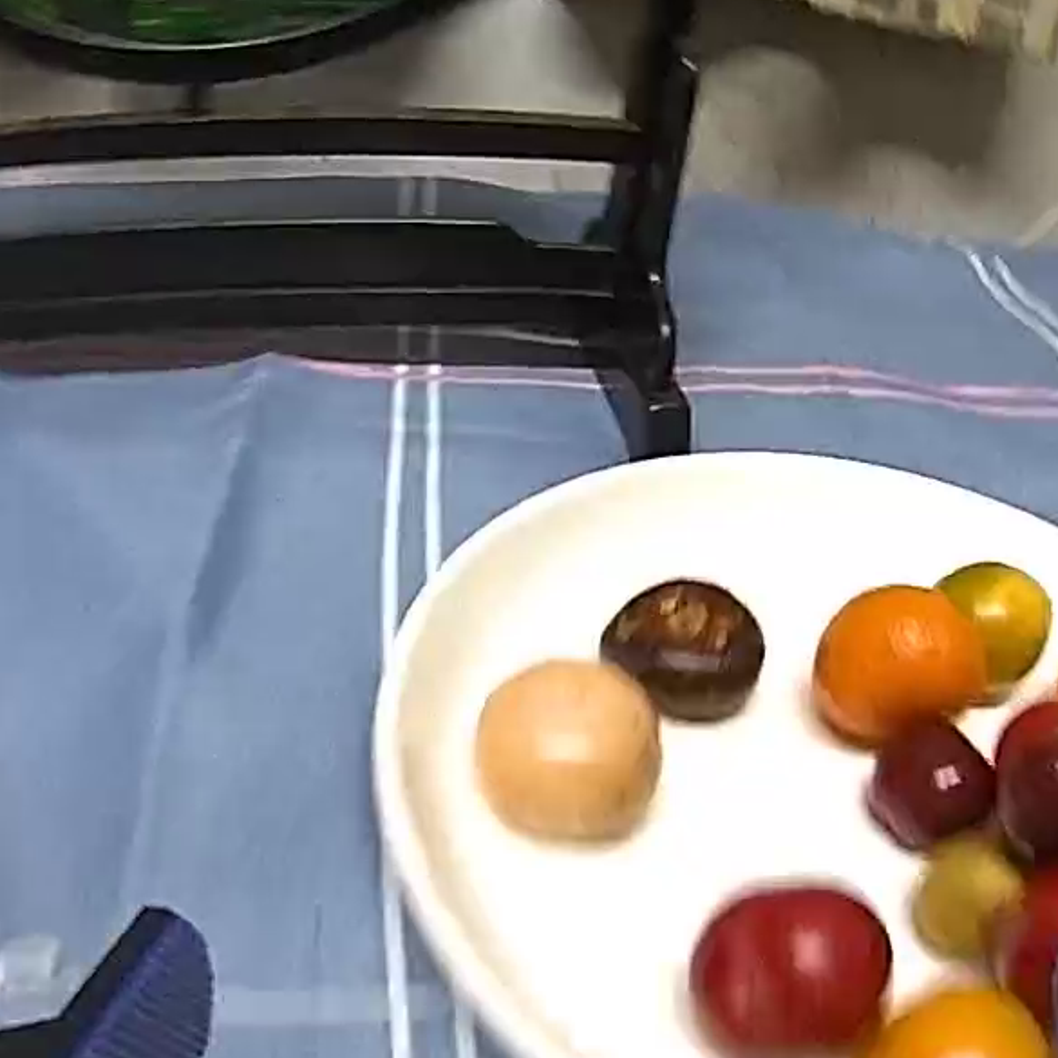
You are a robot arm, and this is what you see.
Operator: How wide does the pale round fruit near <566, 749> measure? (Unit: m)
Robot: Close to 0.042 metres.
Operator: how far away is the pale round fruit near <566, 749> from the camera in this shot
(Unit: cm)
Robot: About 24.2 centimetres from the camera.
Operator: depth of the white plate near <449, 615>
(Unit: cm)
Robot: It's about 27.1 centimetres away.
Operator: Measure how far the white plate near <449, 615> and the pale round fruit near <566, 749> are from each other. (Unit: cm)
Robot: 5.1 centimetres or so.
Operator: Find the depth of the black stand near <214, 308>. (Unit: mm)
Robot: About 391 millimetres from the camera.
